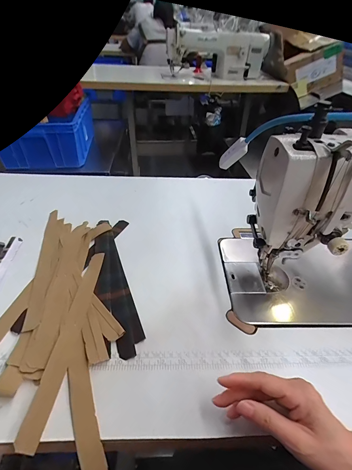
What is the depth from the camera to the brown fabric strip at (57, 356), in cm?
34.9
